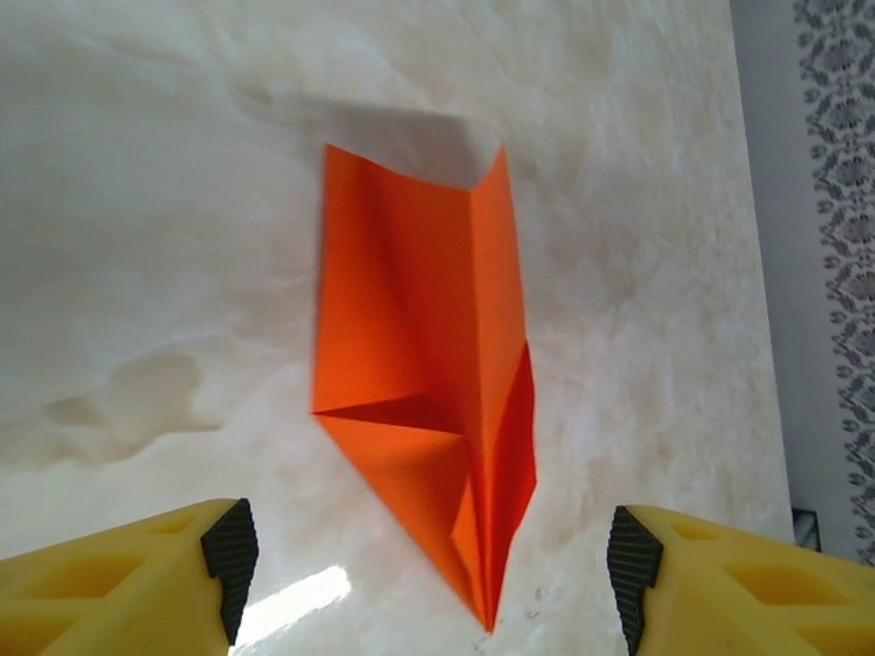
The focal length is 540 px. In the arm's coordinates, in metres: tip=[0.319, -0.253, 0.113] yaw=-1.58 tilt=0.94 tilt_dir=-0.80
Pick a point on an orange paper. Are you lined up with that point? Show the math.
Orange paper: pixel (424, 395)
Going straight down, the gripper lands at: (209, 477)
Gap right in the image ≈ 0.082 m
Gap up in the image ≈ 0.028 m
Image right, in the arm's axes = (cos(yaw), sin(yaw)) = (cos(-1.58), sin(-1.58)) = (-0.009, -1.000)
Image up, in the arm's axes = (-sin(yaw), cos(yaw)) = (1.000, -0.009)
Move = gap right · image right + gap up · image up = 0.082 · (-0.009, -1.000) + 0.028 · (1.000, -0.009) = (0.027, -0.082) m
New position = tip + move = (0.319, -0.253) + (0.027, -0.082) = (0.346, -0.335) m
Distance to move = √(0.027² + (-0.082)²) = 0.086 m
Lined up (within 0.02 m)? 0.086 ≥ 0.02, so no
